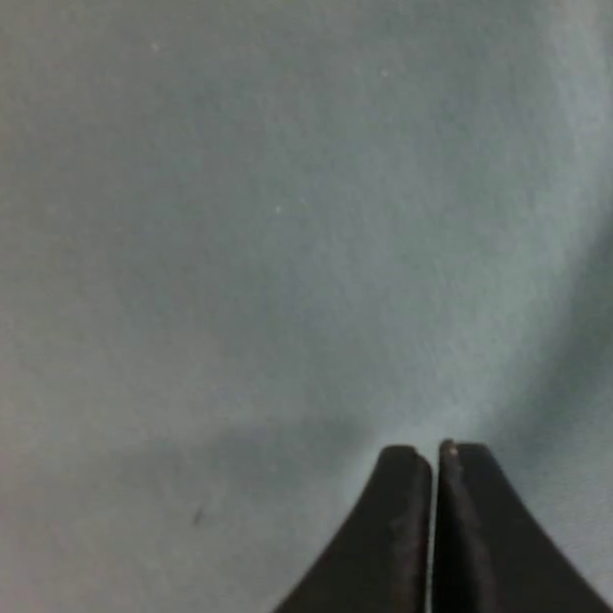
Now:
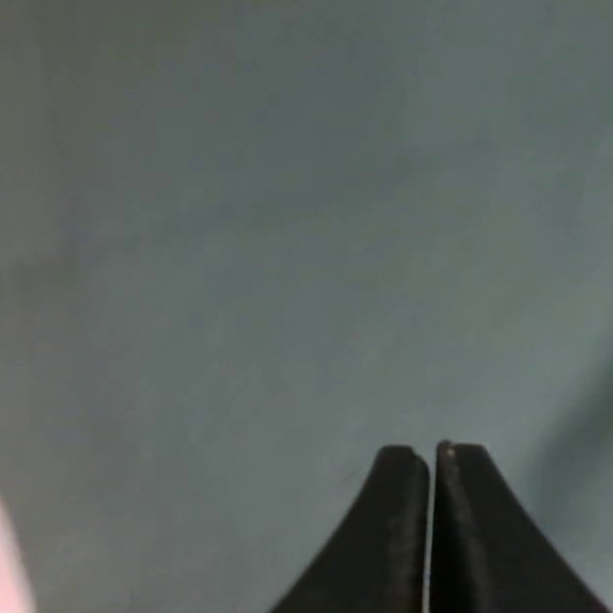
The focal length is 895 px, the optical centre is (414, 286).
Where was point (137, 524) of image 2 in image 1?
[122, 446]
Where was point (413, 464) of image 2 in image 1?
on the gripper
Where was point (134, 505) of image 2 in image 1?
[117, 421]
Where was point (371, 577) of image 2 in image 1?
on the gripper
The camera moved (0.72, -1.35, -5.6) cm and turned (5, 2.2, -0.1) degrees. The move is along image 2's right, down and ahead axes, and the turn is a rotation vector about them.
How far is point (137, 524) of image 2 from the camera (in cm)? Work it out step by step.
Match in image 1: (122, 446)
Lens distortion: small
With the camera's turn undone = (122, 446) rotated by (-5, -2.2, 0.1) degrees = (77, 530)
Parallax in x = 77 - 137 = -60 px
Pixels from centre = 77 - 414 = -337 px
Depth = (focal length * move right - pixels from centre * move ahead) / parallax = (895 * 0.72 - (-337) * (-5.6)) / (-60) = (644.4 - 1887.2) / (-60) = -1242.8 / (-60) = 20.7 cm
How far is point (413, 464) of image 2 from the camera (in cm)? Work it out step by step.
Match in image 1: it moves with the camera, so can't triangulate
Depth by eye ≈ 10.7 cm
